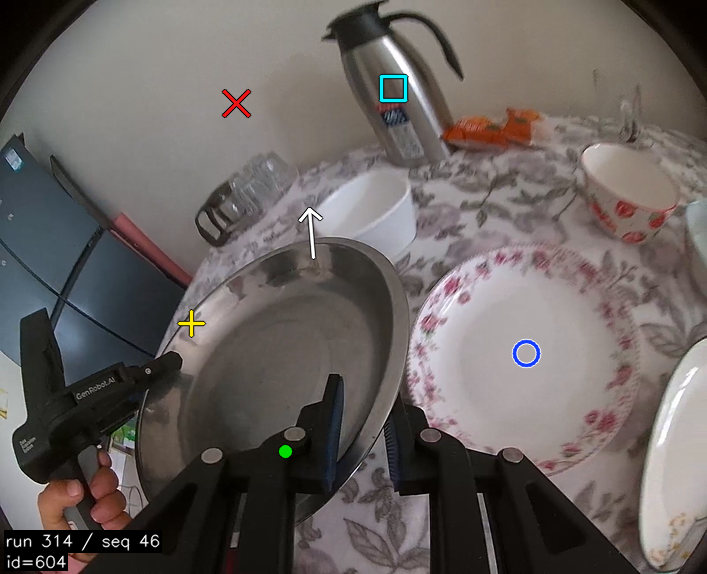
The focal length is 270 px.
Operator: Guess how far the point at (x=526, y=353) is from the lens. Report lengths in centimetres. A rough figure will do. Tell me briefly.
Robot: Close to 17 centimetres.
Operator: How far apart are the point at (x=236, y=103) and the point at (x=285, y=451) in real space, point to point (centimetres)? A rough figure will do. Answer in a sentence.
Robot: It's about 73 centimetres.
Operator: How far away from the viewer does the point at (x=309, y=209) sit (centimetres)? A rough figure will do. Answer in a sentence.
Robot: I'd estimate 46 centimetres.
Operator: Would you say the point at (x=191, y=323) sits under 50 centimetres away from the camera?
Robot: yes
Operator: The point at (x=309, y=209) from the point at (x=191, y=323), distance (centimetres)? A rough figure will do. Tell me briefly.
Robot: Around 31 centimetres, point to point.
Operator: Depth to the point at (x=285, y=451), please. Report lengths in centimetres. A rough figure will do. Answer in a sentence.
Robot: It's about 7 centimetres away.
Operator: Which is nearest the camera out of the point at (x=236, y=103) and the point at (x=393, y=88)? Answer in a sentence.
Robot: The point at (x=393, y=88) is closer to the camera.
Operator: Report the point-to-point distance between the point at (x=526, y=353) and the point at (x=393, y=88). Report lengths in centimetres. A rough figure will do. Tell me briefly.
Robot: About 35 centimetres apart.
